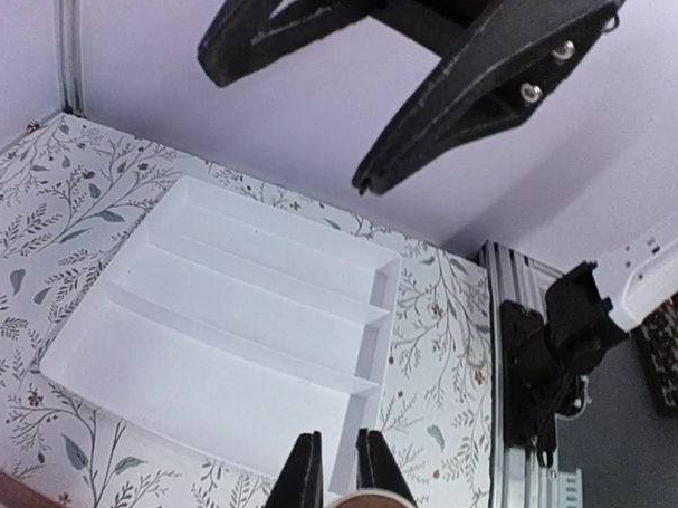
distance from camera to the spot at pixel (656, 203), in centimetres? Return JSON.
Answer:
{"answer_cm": 44.5}
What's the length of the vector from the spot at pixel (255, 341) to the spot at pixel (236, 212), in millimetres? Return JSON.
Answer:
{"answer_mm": 156}
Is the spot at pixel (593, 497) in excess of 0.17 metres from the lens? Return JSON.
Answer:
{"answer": true}
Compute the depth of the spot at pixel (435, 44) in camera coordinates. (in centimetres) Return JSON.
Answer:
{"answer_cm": 12.3}
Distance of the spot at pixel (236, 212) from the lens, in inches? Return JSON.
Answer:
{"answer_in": 16.4}
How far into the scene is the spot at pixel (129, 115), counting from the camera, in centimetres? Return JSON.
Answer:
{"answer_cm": 52.7}
